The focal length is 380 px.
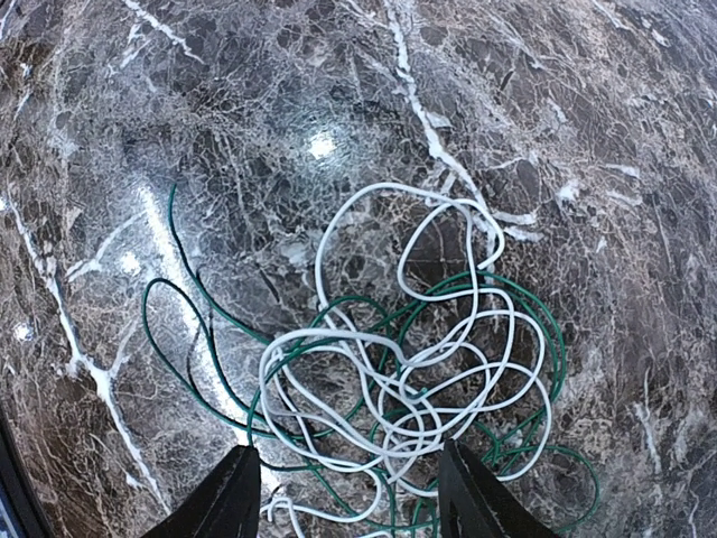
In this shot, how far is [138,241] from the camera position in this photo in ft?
0.613

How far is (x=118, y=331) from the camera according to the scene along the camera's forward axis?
7.12 inches

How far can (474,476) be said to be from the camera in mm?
74

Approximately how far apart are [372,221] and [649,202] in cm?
15.2

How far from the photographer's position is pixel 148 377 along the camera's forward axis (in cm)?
17.5

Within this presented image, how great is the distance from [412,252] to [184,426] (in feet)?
0.460

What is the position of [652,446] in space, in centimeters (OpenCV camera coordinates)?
(15.8, 9.2, 14.2)

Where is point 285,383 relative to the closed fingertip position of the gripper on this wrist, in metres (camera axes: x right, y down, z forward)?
(-0.029, 0.000, 0.074)

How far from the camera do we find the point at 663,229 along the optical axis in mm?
157

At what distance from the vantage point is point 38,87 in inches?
8.77

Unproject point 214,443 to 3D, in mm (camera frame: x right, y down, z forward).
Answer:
(-65, 84, 167)

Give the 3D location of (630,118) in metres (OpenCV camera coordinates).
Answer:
(0.162, -0.087, 0.168)

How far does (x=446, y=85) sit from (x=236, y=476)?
0.634 feet

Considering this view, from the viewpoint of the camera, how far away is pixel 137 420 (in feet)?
0.566

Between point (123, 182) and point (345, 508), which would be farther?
point (123, 182)

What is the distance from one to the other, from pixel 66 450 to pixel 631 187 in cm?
35.8

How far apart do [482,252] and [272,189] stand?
0.103m

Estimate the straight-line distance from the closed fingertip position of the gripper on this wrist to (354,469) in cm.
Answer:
5.7

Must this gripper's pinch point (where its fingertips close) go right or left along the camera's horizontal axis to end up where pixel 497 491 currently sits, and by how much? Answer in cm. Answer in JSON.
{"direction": "right", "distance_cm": 3.1}

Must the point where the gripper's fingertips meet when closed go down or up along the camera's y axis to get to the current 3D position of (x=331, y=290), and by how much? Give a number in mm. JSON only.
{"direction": "up", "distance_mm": 43}

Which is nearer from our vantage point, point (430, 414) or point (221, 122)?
point (430, 414)

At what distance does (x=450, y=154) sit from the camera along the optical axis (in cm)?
17.5

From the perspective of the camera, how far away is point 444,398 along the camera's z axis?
0.159 m

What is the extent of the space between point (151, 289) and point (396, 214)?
0.129m
